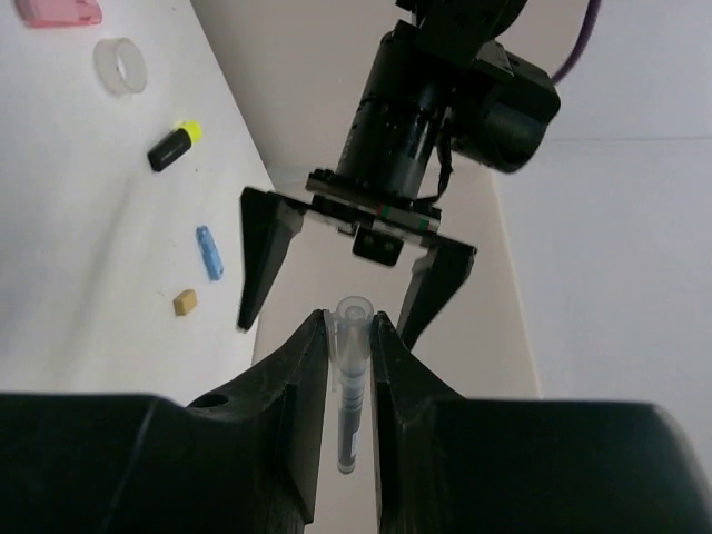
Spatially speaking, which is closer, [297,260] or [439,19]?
[439,19]

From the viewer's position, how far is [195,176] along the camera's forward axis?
0.585 m

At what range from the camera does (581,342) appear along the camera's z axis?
30.26 inches

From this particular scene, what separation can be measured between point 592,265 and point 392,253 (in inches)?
24.44

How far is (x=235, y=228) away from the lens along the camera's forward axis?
718 millimetres

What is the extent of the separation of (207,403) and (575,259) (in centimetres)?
88.3

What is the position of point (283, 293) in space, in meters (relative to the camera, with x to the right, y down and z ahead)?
(-0.160, 0.057, 0.846)

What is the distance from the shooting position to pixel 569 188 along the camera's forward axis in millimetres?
915

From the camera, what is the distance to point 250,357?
2.542 feet

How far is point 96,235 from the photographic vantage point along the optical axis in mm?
400

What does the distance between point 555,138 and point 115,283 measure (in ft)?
2.945

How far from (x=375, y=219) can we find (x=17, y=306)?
0.277 metres

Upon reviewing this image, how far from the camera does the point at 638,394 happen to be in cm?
72.1

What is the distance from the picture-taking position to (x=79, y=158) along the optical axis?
379 mm

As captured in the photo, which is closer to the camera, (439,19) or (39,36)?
(439,19)

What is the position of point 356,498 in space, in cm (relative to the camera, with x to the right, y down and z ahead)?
(-1.4, 36.0, 66.4)

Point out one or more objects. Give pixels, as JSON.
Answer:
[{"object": "blue-clear pen", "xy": [347, 412]}]

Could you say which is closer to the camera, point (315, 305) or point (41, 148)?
point (41, 148)
